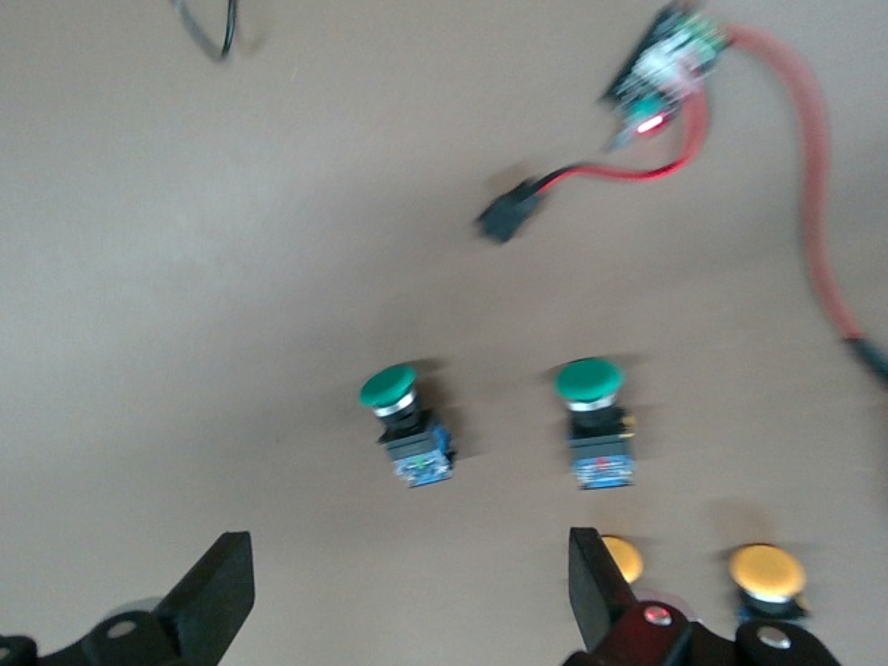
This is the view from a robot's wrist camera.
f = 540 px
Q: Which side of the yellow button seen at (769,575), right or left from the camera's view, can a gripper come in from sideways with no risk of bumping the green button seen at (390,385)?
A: Right.
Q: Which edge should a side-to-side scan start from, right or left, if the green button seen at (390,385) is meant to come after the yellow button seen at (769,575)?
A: Right.
